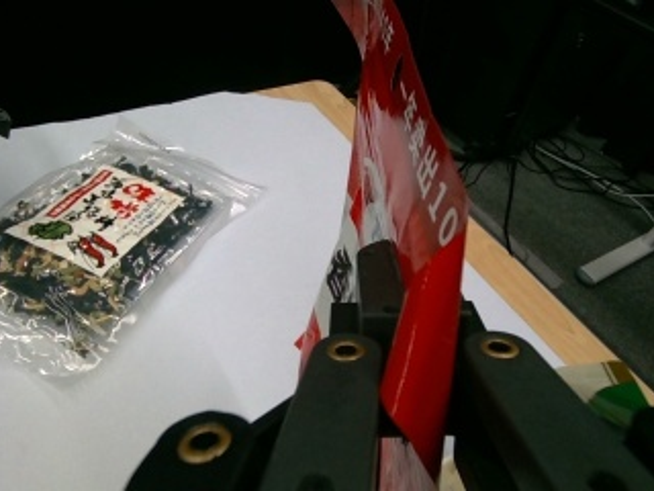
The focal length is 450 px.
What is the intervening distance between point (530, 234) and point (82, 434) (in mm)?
1497

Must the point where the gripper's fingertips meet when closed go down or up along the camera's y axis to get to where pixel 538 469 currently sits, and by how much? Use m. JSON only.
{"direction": "down", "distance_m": 0.018}

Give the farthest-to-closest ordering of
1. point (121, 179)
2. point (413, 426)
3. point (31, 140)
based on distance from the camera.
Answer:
point (31, 140), point (121, 179), point (413, 426)

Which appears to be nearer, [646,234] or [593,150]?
[646,234]

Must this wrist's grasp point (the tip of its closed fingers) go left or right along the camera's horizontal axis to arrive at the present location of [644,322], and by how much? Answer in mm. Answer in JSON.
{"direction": "right", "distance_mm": 979}

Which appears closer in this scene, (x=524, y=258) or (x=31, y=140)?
(x=31, y=140)

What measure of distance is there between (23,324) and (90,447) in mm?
119

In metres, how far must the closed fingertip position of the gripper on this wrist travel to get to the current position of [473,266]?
0.424

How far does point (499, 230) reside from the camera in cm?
151.6

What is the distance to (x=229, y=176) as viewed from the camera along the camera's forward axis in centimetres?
52.4

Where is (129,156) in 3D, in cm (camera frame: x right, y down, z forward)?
(-21.9, -10.0, 51.3)

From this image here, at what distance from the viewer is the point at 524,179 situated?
5.633 feet

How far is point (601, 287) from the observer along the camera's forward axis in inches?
54.79

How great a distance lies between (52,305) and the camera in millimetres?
378

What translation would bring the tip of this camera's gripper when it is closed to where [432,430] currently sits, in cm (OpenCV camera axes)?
(-0.1, 2.1, -4.5)

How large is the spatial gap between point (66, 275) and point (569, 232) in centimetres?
159.4

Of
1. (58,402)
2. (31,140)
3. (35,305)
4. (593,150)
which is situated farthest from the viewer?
(593,150)

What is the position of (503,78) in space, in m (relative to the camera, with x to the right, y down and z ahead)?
(0.608, -0.573, 1.482)

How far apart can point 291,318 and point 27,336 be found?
21.0cm

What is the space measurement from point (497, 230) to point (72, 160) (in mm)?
1334

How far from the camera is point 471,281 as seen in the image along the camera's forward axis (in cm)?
47.0

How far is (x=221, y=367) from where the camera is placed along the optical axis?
1.239 ft

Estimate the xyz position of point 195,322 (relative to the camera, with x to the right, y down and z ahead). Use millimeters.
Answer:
(-116, 68, 402)

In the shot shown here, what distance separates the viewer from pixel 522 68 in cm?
141.2

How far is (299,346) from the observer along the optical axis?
0.398m

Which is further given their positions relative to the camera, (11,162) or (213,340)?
(11,162)
